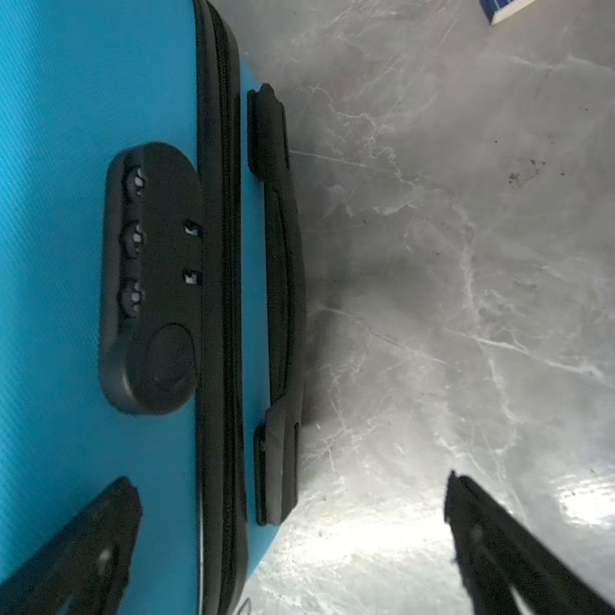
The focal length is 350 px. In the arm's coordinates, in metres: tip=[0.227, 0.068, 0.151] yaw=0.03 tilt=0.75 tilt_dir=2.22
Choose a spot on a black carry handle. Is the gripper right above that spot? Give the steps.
Black carry handle: pixel (275, 436)
Where the gripper would land: (390, 408)
Offset right in the picture: about -0.029 m
Offset up in the picture: about 0.001 m
Picture right, in the arm's axes = (cos(yaw), sin(yaw)) = (cos(0.03), sin(0.03)) = (1.000, 0.030)
Picture up, in the arm's axes = (-sin(yaw), cos(yaw)) = (-0.030, 1.000)
Move = offset right * picture right + offset up * picture up = -0.029 * (1.000, 0.030) + 0.001 * (-0.030, 1.000) = (-0.029, 0.000) m
Target = tip + move = (0.227, 0.068) + (-0.029, 0.000) = (0.198, 0.068) m
Distance to move = sqrt((-0.029)^2 + 0.000^2) = 0.029 m
Lined up (within 0.02 m)? 0.029 >= 0.02, so no
